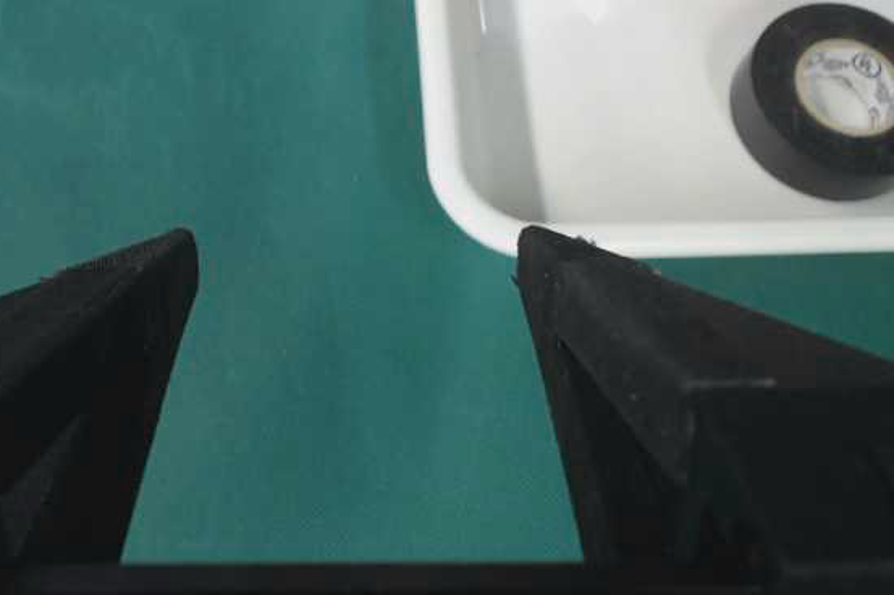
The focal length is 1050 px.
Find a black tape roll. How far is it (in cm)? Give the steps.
Position in the image: (813, 89)
Edge pixels: (812, 5), (812, 194)
Size in the image = 194 - 5 = 189 px
Real size: about 6.6 cm
Distance = focal length * real size / size in the image = 1050 * 6.6 / 189 = 36.7 cm
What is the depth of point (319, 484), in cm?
29.8
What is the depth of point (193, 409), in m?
0.306
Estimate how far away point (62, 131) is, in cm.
34.4
